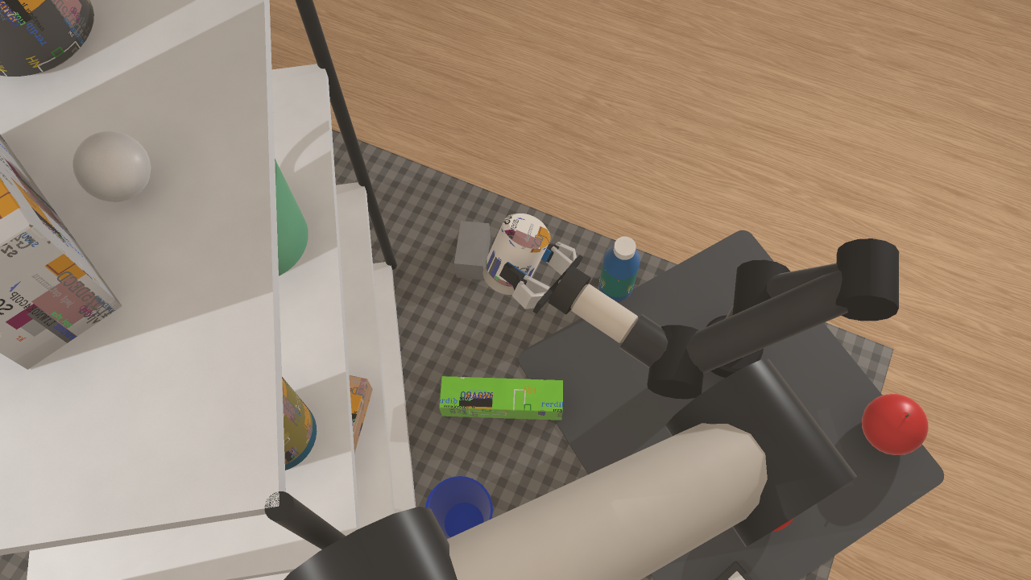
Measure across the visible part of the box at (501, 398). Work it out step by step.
Physical size ~ 17.0 cm
Opposite edges: (440, 396), (562, 400)
Size in the image = sqrt((562 - 440)**2 + (400 - 396)**2) = 122 px
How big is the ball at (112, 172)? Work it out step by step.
Physical size ~ 4.1 cm
Opposite edges: (112, 131), (112, 201)
Size in the image = 201 - 131 = 70 px
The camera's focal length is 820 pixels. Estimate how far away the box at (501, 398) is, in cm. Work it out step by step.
Depth = focal length * physical size / size in the image = 820 * 17.0 / 122 = 114.3 cm
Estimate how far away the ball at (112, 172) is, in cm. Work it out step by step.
Depth = focal length * physical size / size in the image = 820 * 4.1 / 70 = 48.0 cm
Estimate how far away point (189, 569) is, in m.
0.638
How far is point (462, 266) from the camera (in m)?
1.223
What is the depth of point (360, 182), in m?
1.042
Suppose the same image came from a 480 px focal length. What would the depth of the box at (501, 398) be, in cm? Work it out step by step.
Depth = focal length * physical size / size in the image = 480 * 17.0 / 122 = 66.9 cm
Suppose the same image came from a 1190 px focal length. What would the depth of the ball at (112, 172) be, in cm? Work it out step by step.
Depth = focal length * physical size / size in the image = 1190 * 4.1 / 70 = 69.7 cm
